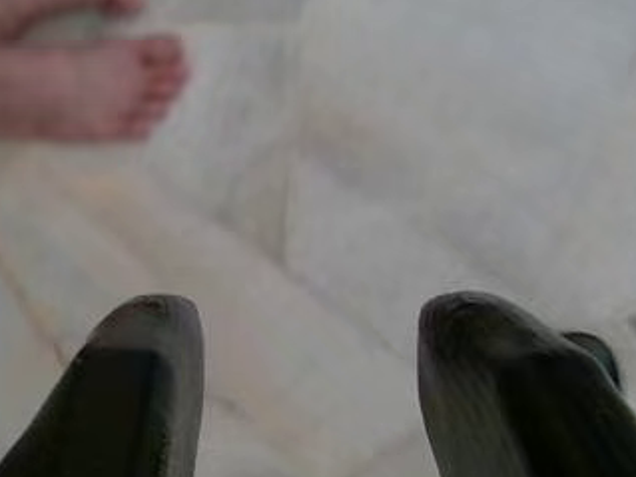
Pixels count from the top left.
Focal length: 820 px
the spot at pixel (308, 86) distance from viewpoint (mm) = 715
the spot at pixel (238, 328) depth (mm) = 692
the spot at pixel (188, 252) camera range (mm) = 708
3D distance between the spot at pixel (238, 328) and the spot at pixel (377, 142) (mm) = 198
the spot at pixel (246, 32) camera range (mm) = 730
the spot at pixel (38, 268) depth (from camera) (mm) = 731
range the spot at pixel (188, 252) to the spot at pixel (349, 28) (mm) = 240
